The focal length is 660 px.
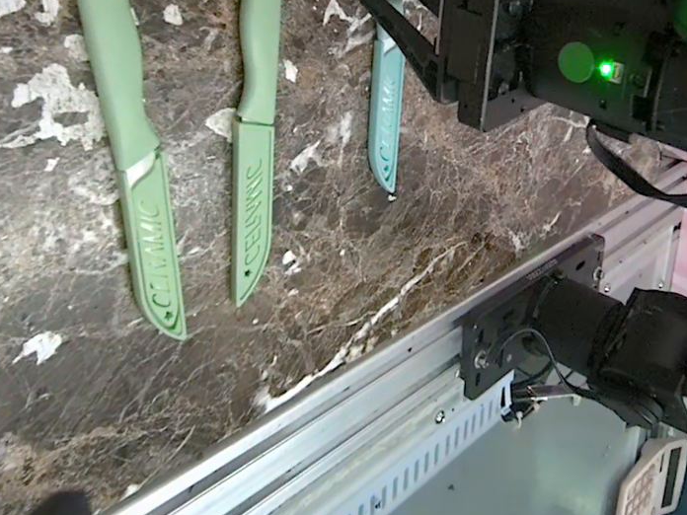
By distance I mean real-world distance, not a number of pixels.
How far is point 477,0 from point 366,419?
27.8cm

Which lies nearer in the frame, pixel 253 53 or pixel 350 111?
pixel 253 53

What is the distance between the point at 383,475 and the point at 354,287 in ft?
0.481

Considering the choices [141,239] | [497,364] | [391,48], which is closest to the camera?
[141,239]

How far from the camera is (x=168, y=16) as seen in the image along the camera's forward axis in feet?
0.863

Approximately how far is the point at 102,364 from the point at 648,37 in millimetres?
250

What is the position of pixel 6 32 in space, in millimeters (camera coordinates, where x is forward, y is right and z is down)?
(230, -113, -73)

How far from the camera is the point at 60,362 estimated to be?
0.289m

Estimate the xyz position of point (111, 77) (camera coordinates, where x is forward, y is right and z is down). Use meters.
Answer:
(0.250, -0.085, -0.064)

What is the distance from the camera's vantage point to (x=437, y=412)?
50.0cm

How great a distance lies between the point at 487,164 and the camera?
44.6cm

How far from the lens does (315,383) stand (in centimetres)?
40.0

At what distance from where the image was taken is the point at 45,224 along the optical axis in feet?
0.866

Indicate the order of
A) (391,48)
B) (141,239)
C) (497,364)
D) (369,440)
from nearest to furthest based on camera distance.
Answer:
(141,239) → (391,48) → (369,440) → (497,364)

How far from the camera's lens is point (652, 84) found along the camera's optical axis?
212 millimetres

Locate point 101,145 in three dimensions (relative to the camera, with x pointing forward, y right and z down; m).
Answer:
(0.267, -0.093, -0.043)

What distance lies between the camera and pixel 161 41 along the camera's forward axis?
26.6 centimetres

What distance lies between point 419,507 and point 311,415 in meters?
0.163

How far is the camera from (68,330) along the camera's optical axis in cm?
28.6

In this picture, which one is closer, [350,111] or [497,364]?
[350,111]

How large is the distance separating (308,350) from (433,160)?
0.424 feet

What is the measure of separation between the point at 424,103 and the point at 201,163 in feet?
0.480
